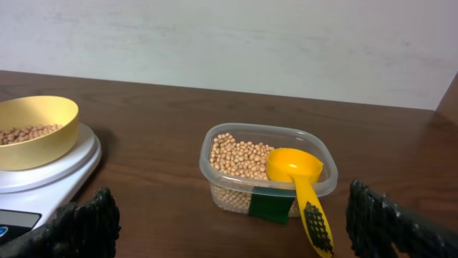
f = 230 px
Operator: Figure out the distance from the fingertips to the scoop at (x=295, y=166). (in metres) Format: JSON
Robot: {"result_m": 0.215}
